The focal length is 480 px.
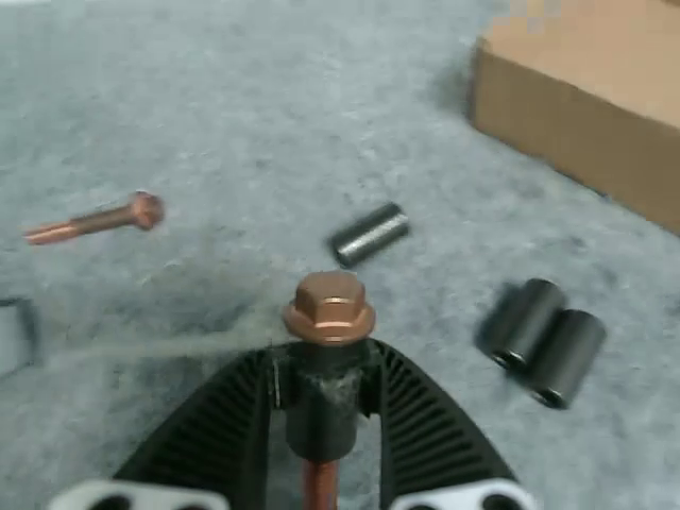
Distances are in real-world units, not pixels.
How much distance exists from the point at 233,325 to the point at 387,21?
23.6 cm

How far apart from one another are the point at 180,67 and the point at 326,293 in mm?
302

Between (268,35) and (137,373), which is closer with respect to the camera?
(137,373)

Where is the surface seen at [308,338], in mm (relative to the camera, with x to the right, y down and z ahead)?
(-9, 18, 103)

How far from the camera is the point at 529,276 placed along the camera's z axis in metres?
0.207

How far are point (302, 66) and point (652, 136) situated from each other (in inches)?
8.54

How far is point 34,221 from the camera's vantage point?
276 mm

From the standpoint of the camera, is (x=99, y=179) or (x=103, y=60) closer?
(x=99, y=179)

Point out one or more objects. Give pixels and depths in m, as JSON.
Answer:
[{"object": "sleeve", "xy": [320, 402], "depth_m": 0.106}]

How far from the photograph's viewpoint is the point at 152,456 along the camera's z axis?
0.264 ft

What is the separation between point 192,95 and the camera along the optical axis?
0.321 m

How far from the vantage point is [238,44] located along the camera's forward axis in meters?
0.346

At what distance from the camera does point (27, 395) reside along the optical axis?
21.5cm

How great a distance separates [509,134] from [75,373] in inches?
9.07

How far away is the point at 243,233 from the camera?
0.244m

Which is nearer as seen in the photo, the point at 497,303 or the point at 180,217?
the point at 497,303

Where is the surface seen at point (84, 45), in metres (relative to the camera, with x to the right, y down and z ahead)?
(-0.213, -0.168, 0.382)

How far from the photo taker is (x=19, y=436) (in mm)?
205
